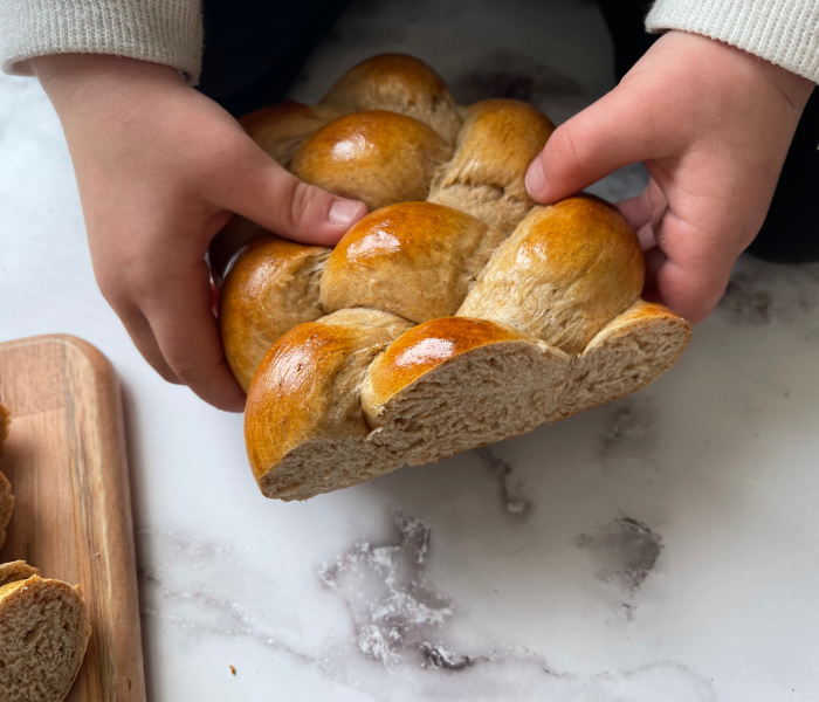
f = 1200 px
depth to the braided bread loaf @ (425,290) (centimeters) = 38
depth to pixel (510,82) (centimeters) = 52
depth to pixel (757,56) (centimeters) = 38
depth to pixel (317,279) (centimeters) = 40
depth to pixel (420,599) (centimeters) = 43
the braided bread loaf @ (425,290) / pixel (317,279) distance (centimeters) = 4
